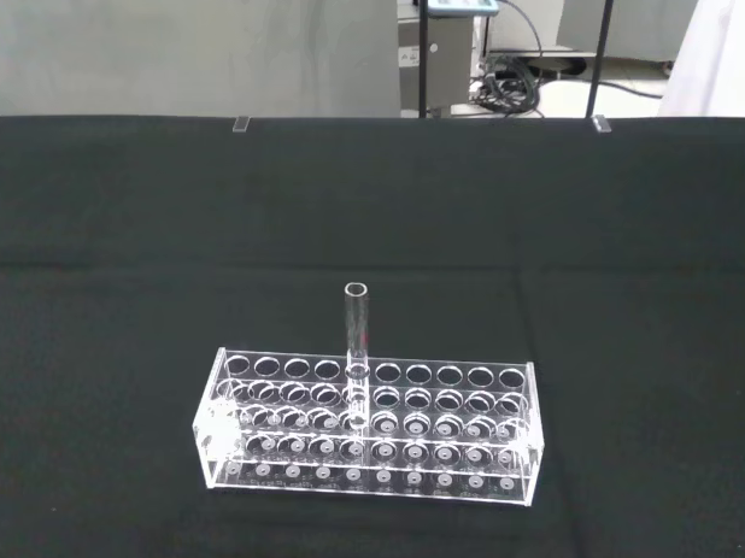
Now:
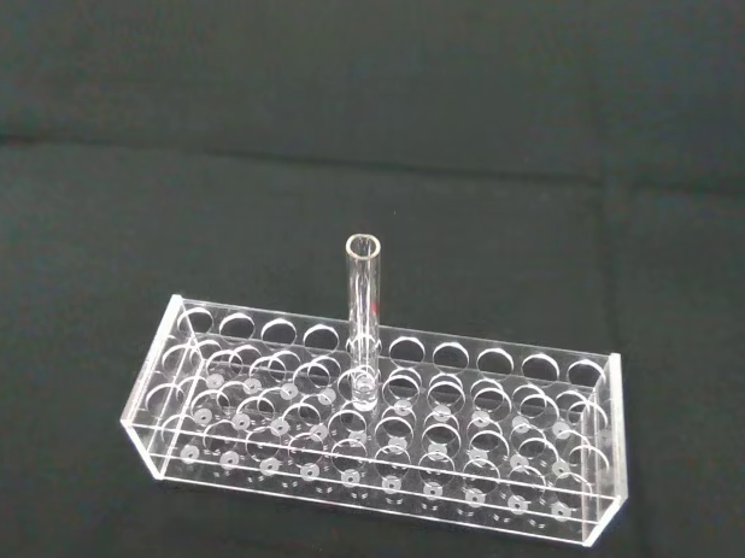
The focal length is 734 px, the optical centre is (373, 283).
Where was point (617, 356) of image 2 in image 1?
[532, 363]
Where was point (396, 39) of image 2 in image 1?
[359, 181]
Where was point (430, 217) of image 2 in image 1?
[396, 299]
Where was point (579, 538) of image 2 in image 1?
[521, 496]
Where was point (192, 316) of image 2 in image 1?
[233, 361]
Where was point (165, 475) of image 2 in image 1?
[216, 482]
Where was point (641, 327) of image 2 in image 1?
[555, 361]
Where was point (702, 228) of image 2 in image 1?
[593, 294]
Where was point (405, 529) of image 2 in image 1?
[396, 504]
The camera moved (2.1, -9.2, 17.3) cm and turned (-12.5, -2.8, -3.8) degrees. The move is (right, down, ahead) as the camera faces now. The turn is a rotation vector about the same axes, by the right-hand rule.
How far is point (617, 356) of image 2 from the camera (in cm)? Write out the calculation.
In image 1: (532, 363)
Lens distortion: small
Corrected for the turn = (532, 363) rotated by (12.5, 2.8, 3.8) degrees = (569, 214)
Shift in y = 214 − 356 = -142 px
Pixels from centre = 214 − 283 = -69 px
Depth = (focal length × move down − pixels from centre × move ahead) ÷ shift = (734 × (-9.2) − (-69) × 17.3) ÷ (-142) = (-6752.8 − (-1193.7)) ÷ (-142) = -5559.1 ÷ (-142) = 39.1 cm
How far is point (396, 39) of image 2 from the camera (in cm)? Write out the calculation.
In image 1: (359, 181)
Lens distortion: small
Corrected for the turn = (359, 181) rotated by (12.5, 2.8, 3.8) degrees = (408, 10)
Shift in y = 10 − 39 = -29 px
Pixels from centre = 10 − 283 = -273 px
Depth = (focal length × move down − pixels from centre × move ahead) ÷ shift = (734 × (-9.2) − (-273) × 17.3) ÷ (-29) = (-6752.8 − (-4722.9)) ÷ (-29) = -2029.9 ÷ (-29) = 70.0 cm
